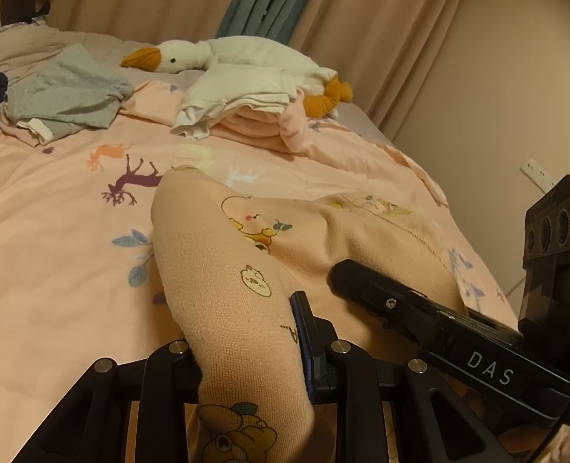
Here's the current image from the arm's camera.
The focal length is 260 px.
Input: Check which of pixel x=136, y=248 and the small peach garment at pixel x=224, y=264 is farther from the camera.
Output: Pixel x=136, y=248.
Input: Does the gap between the lens and the plush goose at pixel x=232, y=56 exceed 0.29 meters? (yes/no)
Output: Yes.
Input: How far away does the grey garment at pixel x=70, y=93 sit from the point where this was shot?
Output: 0.313 meters.
